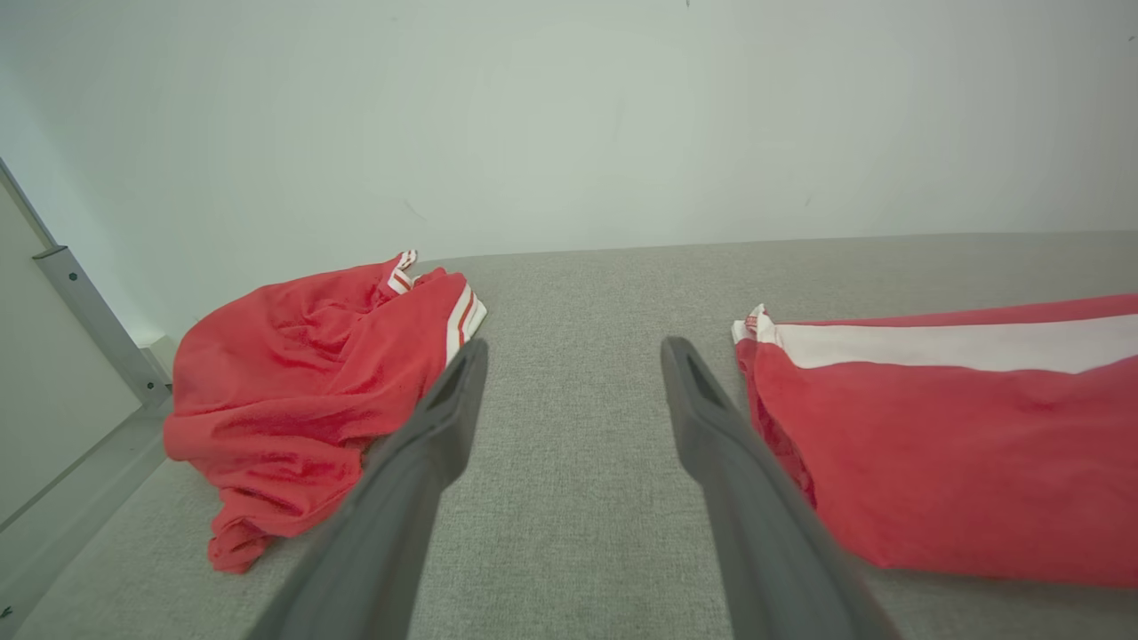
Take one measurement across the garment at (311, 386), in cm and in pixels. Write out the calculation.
Real size ≈ 21.8 cm
Endpoints: (193, 464), (468, 285)
Apparent size = √((468 − 193)² + (464 − 285)²) = 328 px
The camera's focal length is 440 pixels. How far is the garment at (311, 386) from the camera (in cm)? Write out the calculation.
Distance from the camera = focal length × real size / apparent size = 440 × 21.8 / 328 = 29.2 cm
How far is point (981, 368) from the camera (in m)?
0.244
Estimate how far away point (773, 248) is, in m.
0.447
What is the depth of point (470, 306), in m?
0.369
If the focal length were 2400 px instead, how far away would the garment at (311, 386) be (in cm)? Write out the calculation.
Distance from the camera = focal length × real size / apparent size = 2400 × 21.8 / 328 = 159.5 cm
